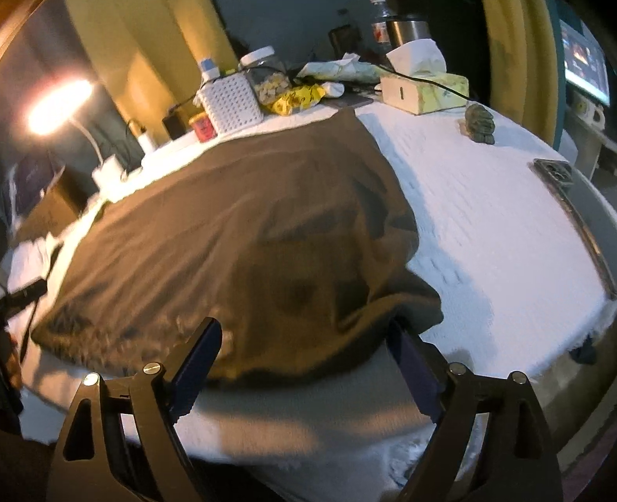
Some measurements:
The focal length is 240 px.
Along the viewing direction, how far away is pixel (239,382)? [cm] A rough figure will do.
Approx. 11cm
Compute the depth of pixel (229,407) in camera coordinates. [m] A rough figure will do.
Approx. 0.11m
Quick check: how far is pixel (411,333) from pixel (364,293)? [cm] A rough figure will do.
Approx. 4cm
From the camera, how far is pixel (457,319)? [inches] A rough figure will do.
Approx. 4in
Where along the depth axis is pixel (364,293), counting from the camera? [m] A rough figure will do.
Approx. 0.13m
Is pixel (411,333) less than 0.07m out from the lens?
No
